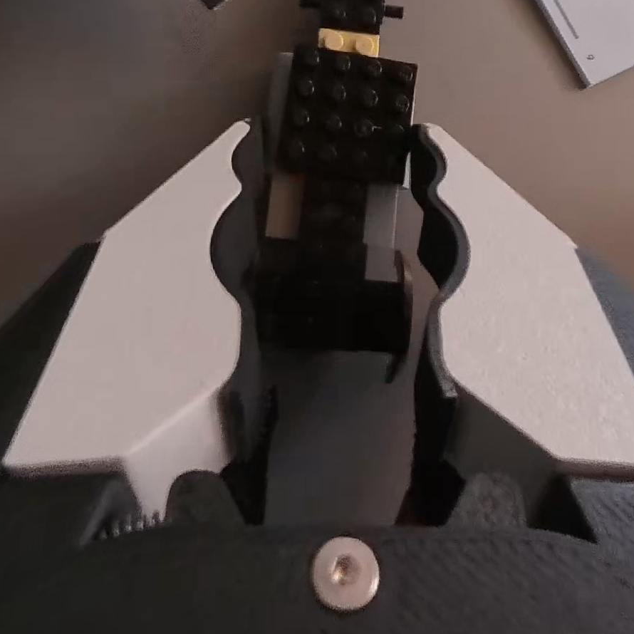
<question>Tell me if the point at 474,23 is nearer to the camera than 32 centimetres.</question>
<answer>yes</answer>
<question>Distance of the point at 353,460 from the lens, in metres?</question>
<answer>It's roughly 0.157 metres from the lens.</answer>
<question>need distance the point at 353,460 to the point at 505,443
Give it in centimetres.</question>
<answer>It comes to 8.9 centimetres.</answer>
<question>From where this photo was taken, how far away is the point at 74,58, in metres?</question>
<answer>Somewhere near 0.148 metres.</answer>
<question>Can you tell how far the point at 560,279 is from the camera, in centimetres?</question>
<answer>The camera is 8.8 centimetres from the point at 560,279.</answer>
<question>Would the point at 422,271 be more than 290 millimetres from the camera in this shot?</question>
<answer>no</answer>
